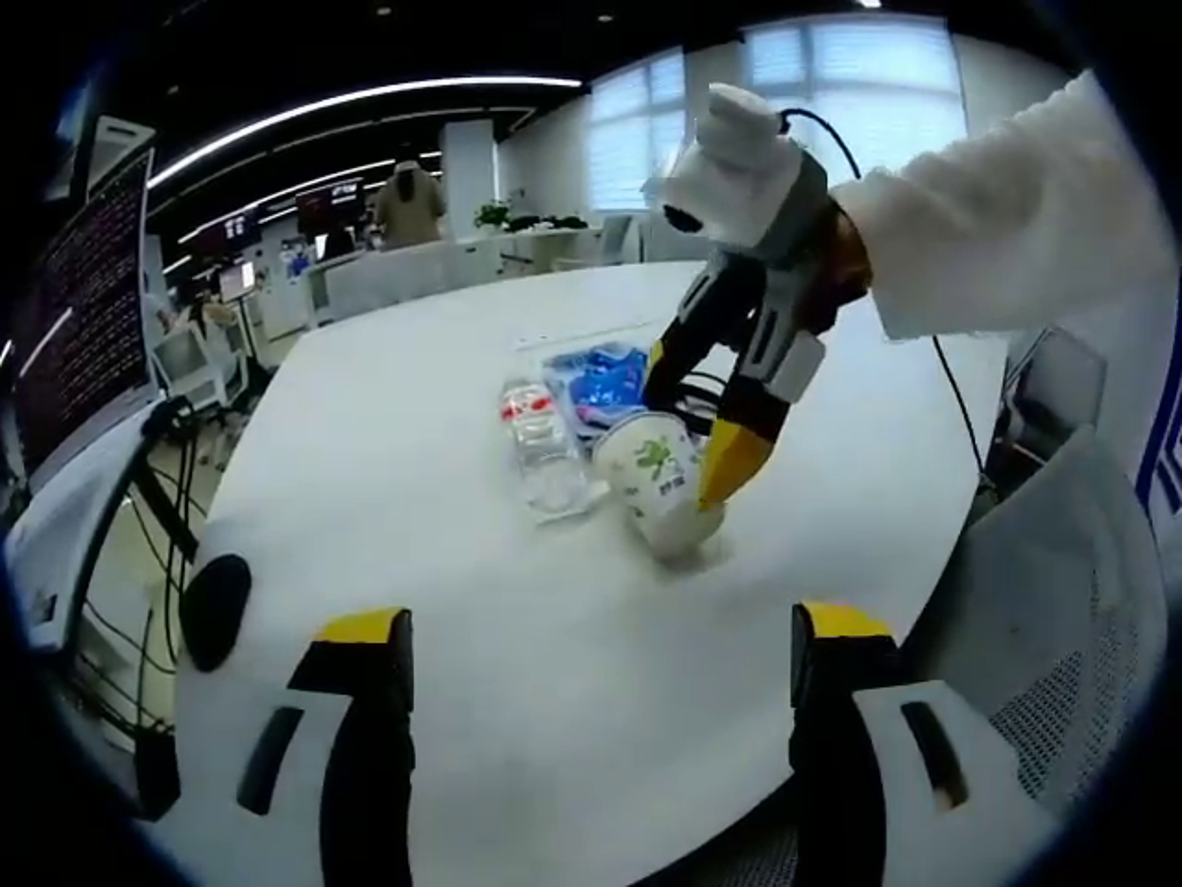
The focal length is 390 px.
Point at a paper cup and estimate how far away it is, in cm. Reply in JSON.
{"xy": [656, 486], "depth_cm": 23.4}
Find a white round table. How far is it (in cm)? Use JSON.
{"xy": [462, 610], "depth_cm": 21.3}
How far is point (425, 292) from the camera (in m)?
1.048
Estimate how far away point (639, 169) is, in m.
3.243
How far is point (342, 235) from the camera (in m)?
1.944
